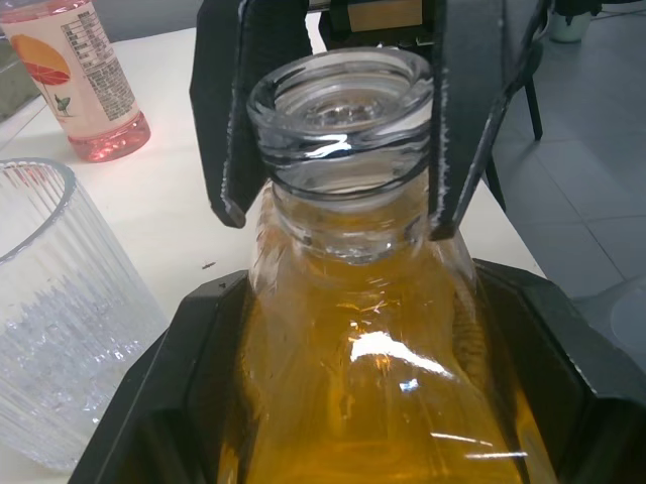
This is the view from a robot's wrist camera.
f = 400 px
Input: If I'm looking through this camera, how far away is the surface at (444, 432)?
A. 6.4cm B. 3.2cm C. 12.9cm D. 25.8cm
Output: A
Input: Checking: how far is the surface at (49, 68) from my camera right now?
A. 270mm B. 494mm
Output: A
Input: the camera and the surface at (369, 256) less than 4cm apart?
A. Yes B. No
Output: B
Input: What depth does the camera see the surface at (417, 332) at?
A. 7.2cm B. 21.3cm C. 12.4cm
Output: A
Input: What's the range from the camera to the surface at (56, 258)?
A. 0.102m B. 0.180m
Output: A
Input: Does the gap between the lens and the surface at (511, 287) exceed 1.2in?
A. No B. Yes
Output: B
